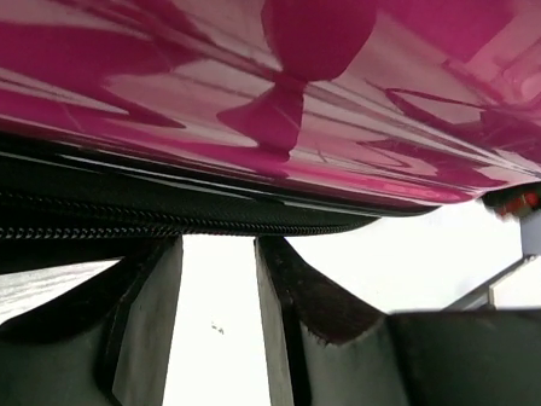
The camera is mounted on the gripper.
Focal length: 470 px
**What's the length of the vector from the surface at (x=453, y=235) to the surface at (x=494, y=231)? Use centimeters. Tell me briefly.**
About 12.7 centimeters apart.

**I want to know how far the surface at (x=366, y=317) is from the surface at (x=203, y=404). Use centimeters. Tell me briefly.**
Estimated: 21.1 centimeters.

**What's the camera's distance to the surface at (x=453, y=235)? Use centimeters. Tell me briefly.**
Roughly 51.9 centimeters from the viewpoint.

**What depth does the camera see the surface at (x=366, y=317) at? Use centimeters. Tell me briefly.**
Maybe 8.2 centimeters.

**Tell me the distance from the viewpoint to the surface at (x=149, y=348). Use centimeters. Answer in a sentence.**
It's 11.7 centimeters away.

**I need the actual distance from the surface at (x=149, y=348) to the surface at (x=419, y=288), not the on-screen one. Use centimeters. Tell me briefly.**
Best guess: 38.4 centimeters.

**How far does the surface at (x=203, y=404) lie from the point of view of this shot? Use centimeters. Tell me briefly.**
About 26.4 centimeters from the camera.

